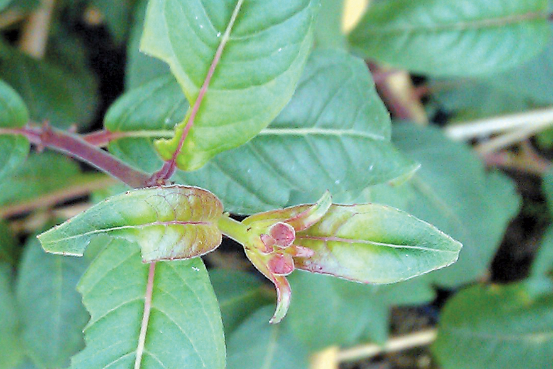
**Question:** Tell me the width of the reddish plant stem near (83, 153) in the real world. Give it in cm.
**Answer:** 0.3cm

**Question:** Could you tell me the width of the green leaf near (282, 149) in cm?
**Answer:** 2.6cm

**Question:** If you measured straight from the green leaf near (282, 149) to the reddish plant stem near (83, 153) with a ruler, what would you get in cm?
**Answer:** 3.4cm

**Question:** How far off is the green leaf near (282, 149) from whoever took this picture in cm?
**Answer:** 15.1cm

